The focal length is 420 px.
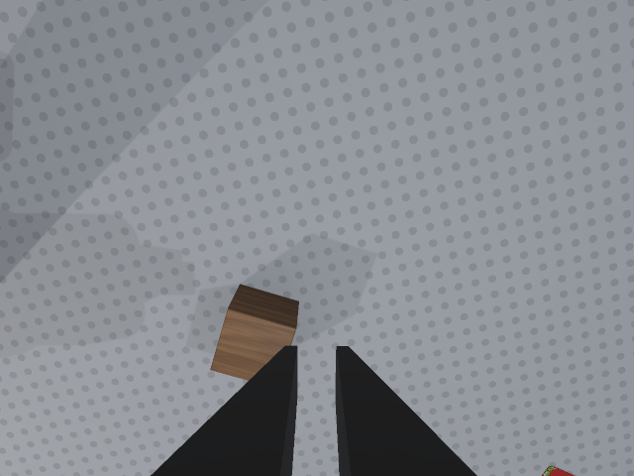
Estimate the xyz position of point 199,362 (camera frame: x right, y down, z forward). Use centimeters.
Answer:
(-8.0, 8.5, 28.8)

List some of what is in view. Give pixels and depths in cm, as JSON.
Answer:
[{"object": "block", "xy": [254, 331], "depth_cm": 23.8}]

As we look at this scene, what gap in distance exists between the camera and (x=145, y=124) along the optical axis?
249 millimetres

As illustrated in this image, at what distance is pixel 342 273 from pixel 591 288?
16.3 centimetres

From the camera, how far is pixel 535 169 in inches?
10.09

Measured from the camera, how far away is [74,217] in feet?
0.86

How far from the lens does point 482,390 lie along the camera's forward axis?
0.963ft

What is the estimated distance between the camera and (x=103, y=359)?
0.29 metres

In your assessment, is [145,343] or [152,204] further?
[145,343]

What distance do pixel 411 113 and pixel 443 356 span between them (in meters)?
0.16

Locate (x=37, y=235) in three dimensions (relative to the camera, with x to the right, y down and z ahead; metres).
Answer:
(-0.176, -0.002, 0.265)

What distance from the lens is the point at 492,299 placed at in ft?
0.91

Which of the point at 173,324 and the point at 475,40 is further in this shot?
the point at 173,324

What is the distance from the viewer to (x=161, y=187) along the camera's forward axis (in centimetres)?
25.8

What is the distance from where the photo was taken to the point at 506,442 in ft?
1.00

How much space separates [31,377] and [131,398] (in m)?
0.07

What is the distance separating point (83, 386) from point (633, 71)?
400 mm
